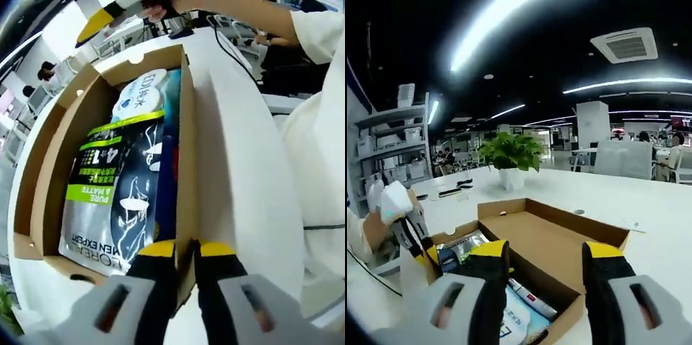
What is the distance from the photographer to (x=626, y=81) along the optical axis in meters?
2.445

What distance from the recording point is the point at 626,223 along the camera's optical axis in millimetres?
364

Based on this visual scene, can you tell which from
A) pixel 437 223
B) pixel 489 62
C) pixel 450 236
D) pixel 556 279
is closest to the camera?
pixel 556 279

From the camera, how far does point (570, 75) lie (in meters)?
2.752

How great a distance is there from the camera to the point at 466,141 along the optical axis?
5316 mm

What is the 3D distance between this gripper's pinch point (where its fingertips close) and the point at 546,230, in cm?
20.4

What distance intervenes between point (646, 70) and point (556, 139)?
3.822m

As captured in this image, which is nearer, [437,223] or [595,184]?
[437,223]

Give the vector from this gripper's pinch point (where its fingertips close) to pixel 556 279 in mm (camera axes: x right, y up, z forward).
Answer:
(13, -78, 29)

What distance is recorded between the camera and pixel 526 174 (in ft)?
4.146

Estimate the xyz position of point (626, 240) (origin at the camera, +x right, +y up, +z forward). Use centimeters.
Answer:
(18.8, -12.4, 20.1)

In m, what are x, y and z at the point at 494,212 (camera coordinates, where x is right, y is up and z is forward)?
(-0.066, -0.105, 0.382)

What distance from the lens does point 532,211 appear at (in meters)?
0.415

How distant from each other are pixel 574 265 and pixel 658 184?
83.3 cm

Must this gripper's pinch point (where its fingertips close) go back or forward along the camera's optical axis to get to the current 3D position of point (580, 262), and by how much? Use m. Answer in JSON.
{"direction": "forward", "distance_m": 0.065}

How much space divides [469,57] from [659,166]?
3996 mm

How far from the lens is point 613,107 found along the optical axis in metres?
4.505

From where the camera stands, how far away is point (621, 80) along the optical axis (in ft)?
8.201

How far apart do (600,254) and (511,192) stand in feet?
2.474

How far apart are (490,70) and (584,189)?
3036 millimetres

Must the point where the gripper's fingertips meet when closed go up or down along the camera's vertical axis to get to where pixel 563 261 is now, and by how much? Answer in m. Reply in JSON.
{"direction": "down", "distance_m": 0.079}

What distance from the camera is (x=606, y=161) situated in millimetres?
1008

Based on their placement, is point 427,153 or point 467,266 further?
point 427,153

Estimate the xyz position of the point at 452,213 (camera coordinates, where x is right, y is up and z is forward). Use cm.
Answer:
(-30.5, -17.9, 61.0)

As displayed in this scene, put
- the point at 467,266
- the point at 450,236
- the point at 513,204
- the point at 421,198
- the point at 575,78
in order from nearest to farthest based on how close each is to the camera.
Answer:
the point at 467,266, the point at 450,236, the point at 513,204, the point at 421,198, the point at 575,78

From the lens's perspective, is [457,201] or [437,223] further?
[457,201]

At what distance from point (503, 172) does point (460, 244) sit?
573 mm
